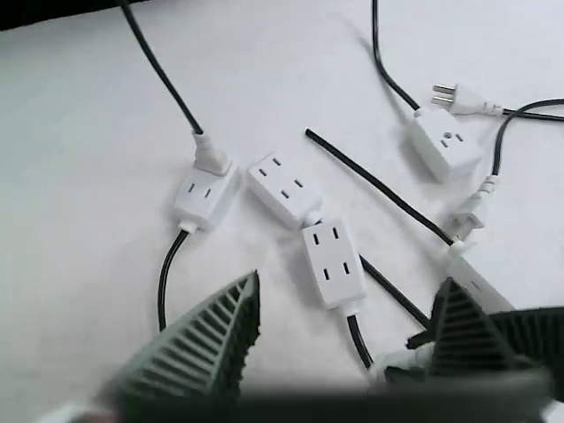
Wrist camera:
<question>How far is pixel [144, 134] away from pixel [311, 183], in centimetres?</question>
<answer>around 11.3 cm</answer>
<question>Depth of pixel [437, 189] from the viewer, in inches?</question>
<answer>around 9.5 in</answer>
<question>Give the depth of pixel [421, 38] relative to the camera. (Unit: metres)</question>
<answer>around 0.279 m</answer>
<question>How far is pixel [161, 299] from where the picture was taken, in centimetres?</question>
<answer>around 22.0 cm</answer>
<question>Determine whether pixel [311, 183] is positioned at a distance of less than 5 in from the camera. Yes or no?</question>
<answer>no</answer>
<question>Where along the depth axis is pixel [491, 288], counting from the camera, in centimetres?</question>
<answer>around 21.2 cm</answer>
